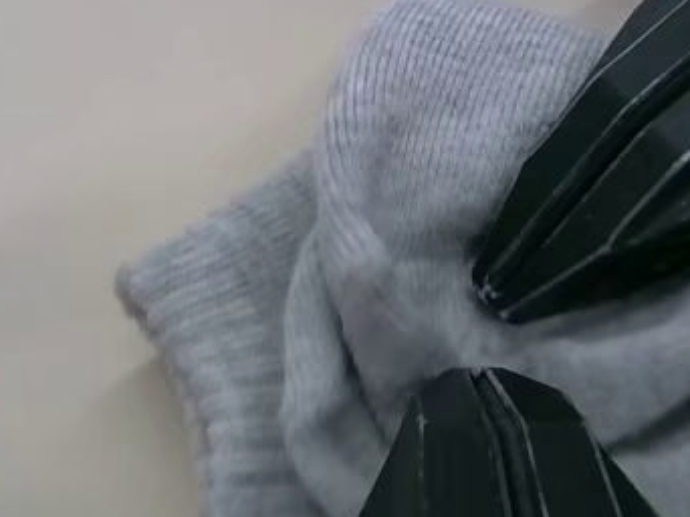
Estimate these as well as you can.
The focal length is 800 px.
Kindly provide the distance between the point at (x=523, y=257) and the point at (x=533, y=370). (Unit: centimeters) Use a full sentence.

The vector from the point at (x=523, y=257) to the point at (x=533, y=370) has a length of 1.6 cm.

Could you figure out which of the point at (x=126, y=392) and the point at (x=473, y=463) is farther away? Use a full sentence.

Between the point at (x=126, y=392) and the point at (x=473, y=463), the greater distance from the camera belongs to the point at (x=126, y=392).

What's the z-distance of the point at (x=523, y=257) from the camera, in centimeters? Use a full sentence.

Judging by eye, the point at (x=523, y=257) is 10.4 cm from the camera.

How far is the point at (x=626, y=269) from me, looking through this camera, in centimeters? Use a full sentence.

The point at (x=626, y=269) has a depth from the camera of 10.0 cm.

